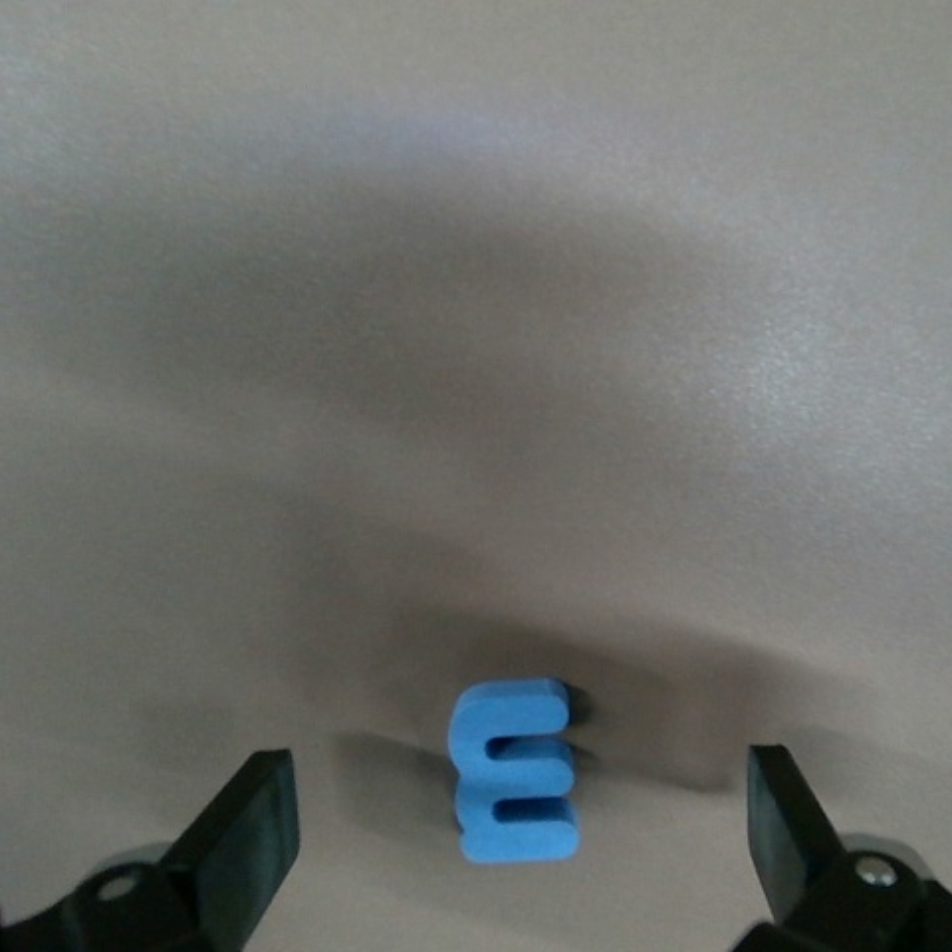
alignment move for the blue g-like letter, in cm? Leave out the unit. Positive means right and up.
-0.1, -0.7
